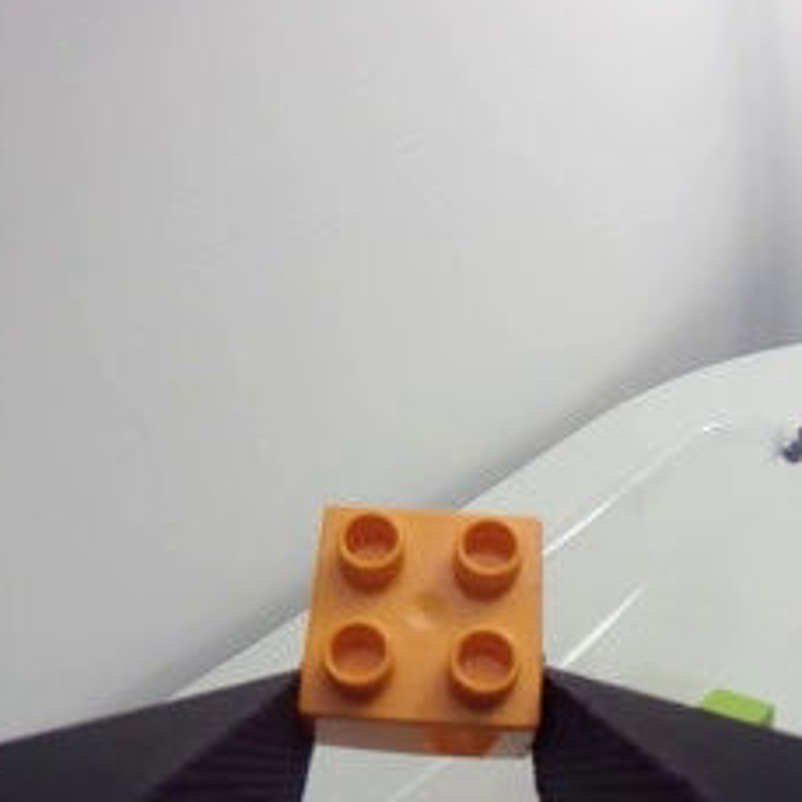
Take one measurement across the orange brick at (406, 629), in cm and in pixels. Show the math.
Real span ≈ 3.1 cm
Opposite edges: (304, 624), (542, 636)
Span in pixels = sqrt((542 - 304)^2 + (636 - 624)^2) = 238 px
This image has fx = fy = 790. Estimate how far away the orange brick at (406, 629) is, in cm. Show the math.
Depth = focal length * real span / span in pixels = 790 * 3.1 / 238 = 10.3 cm
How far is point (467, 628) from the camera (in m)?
0.103
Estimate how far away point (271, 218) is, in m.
0.440
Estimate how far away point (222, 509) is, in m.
0.475
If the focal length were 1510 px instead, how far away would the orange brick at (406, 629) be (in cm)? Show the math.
Depth = focal length * real span / span in pixels = 1510 * 3.1 / 238 = 19.7 cm
